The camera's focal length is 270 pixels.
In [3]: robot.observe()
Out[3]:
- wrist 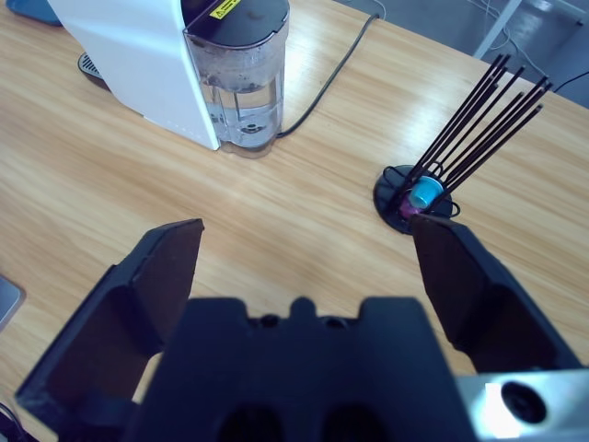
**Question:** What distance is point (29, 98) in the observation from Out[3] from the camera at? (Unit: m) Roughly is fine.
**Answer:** 0.40

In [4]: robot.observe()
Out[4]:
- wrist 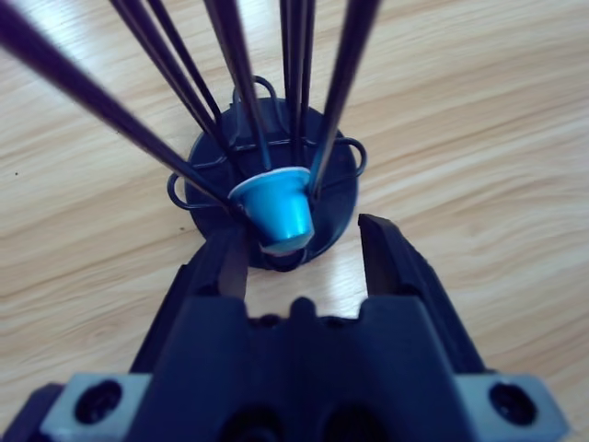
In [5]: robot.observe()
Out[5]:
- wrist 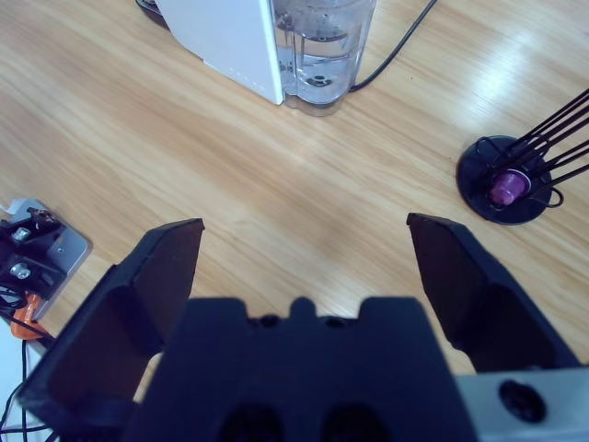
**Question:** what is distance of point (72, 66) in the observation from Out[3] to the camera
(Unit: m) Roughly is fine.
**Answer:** 0.43

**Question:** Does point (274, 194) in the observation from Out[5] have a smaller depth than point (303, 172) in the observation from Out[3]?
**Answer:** Yes

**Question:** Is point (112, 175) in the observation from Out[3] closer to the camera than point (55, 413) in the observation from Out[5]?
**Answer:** No

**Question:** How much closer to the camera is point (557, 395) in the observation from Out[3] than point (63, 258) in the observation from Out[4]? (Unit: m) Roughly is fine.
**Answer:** 0.13

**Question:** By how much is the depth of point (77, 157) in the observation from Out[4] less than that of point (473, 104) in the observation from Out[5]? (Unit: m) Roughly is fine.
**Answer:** 0.17

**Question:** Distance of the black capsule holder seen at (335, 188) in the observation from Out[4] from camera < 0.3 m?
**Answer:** Yes

